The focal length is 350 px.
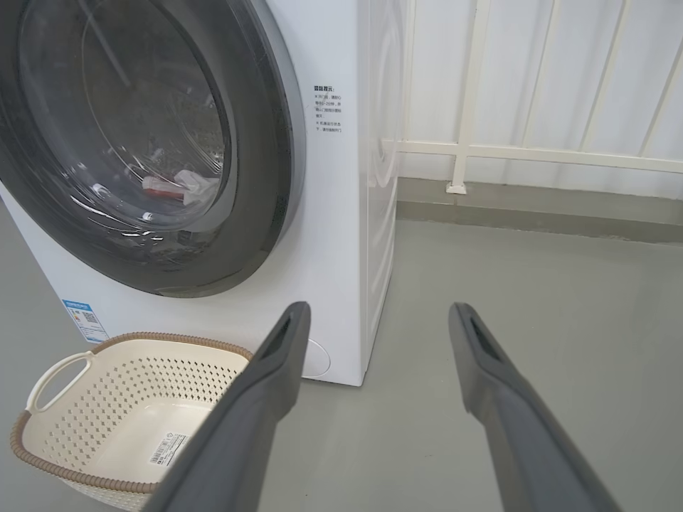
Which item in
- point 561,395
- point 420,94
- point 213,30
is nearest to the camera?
point 213,30

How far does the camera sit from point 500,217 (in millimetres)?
1211

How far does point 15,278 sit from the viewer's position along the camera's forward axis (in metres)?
1.066

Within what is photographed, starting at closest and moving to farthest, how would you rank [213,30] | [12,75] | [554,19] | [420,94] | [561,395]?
[213,30] → [12,75] → [561,395] → [554,19] → [420,94]

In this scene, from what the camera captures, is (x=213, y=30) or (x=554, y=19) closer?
(x=213, y=30)

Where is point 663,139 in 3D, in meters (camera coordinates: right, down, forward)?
(1.126, -0.413, 1.151)

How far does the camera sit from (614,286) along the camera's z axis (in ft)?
2.952

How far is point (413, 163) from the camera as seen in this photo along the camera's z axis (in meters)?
1.439

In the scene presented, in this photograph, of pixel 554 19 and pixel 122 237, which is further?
pixel 554 19

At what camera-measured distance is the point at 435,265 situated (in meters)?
1.027

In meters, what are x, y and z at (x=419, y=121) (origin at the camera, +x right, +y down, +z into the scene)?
(0.297, -0.512, 1.365)

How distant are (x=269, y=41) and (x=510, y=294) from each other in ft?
2.642

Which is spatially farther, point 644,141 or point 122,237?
point 644,141

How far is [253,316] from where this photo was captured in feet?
1.959

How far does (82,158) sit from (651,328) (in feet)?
3.873

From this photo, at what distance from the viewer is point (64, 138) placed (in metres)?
0.541

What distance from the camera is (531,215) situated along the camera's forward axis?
1.177 meters

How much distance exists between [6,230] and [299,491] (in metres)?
1.521

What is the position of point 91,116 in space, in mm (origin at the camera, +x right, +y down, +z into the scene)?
(-380, -210, 566)

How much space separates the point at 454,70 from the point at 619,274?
866 millimetres

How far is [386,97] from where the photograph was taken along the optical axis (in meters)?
0.557

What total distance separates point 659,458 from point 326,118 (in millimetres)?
729

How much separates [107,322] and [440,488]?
0.682 m
